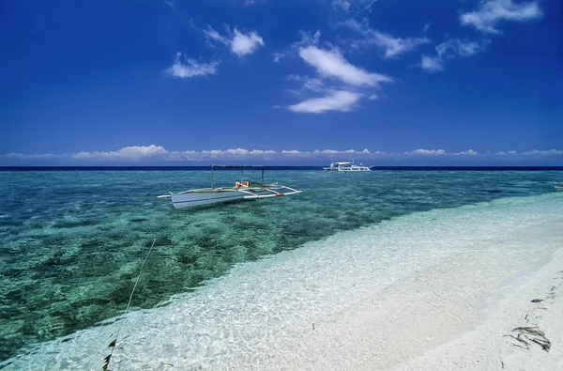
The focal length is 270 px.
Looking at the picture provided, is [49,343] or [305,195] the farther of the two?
[305,195]

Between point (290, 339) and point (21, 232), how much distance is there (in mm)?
15863

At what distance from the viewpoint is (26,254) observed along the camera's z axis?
10.5 m

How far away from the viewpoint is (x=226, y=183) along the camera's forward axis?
162ft

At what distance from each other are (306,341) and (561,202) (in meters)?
29.1

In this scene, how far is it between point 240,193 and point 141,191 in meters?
18.2

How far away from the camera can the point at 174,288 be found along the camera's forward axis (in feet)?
24.6

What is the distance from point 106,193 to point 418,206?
33815 millimetres

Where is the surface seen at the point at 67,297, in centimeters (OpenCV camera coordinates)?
(-554, 288, 705)

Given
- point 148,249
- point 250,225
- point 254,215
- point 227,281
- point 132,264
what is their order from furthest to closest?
point 254,215 > point 250,225 > point 148,249 > point 132,264 > point 227,281

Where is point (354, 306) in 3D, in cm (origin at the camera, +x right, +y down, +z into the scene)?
(164, 273, 616)

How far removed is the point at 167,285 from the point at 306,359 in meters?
4.89

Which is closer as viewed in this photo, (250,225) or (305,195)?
(250,225)

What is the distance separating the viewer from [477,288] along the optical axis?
22.0ft

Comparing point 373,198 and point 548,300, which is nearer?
point 548,300

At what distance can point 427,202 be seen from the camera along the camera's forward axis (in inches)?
947

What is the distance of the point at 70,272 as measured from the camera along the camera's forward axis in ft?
28.5

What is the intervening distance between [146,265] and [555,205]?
2833 centimetres

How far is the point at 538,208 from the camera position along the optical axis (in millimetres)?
19656

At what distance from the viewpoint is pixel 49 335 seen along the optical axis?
5.43 metres

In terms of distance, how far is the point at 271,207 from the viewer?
2231 cm

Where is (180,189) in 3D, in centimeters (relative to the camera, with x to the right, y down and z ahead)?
(-1379, 51, 3731)

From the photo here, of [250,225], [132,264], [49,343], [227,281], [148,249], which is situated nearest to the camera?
[49,343]
